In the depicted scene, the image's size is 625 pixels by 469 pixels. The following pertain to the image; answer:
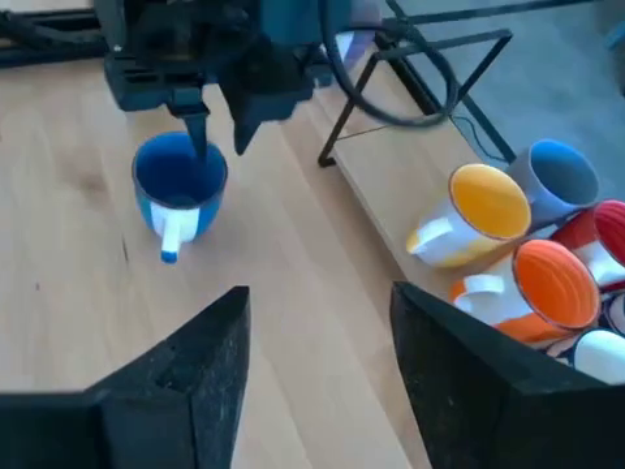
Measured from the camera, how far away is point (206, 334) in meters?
0.077

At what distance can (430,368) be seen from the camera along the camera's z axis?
0.086 m

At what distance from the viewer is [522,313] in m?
0.382

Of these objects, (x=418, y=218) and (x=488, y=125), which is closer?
(x=418, y=218)

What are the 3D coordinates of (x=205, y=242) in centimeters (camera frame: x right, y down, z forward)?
(-12.0, 0.9, 46.6)

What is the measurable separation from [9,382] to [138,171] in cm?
21.8

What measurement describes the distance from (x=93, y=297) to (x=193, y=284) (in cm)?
9.9

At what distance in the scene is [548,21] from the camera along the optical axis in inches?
107.44

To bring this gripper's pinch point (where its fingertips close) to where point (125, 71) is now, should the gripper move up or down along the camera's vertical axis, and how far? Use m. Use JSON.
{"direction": "up", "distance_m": 0.131}

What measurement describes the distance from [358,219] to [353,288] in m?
0.095

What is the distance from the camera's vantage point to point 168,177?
0.404 meters

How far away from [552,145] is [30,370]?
22.95 inches

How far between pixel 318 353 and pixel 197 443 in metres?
0.397

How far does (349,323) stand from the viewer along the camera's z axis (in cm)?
47.5

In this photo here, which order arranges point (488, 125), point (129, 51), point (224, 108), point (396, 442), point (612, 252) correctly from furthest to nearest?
point (488, 125), point (224, 108), point (612, 252), point (396, 442), point (129, 51)

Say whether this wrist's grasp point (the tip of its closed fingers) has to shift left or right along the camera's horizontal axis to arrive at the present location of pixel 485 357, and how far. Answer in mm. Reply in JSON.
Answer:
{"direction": "right", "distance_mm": 25}

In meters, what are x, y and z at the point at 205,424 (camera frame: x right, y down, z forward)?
(-0.017, 0.030, 0.067)

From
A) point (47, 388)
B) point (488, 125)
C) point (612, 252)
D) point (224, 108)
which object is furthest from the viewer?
point (488, 125)

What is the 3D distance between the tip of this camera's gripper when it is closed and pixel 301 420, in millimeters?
343

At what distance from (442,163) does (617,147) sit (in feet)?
7.375

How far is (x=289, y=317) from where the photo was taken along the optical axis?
457mm

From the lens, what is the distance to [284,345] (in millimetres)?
441

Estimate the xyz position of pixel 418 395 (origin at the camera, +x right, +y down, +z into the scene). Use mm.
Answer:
(23, 34, 92)

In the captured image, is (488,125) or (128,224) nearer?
(128,224)

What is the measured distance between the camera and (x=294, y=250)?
0.496 meters

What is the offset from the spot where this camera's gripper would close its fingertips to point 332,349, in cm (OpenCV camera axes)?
(1.9, 10.4, 34.5)

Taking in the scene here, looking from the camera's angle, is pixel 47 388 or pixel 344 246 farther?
pixel 344 246
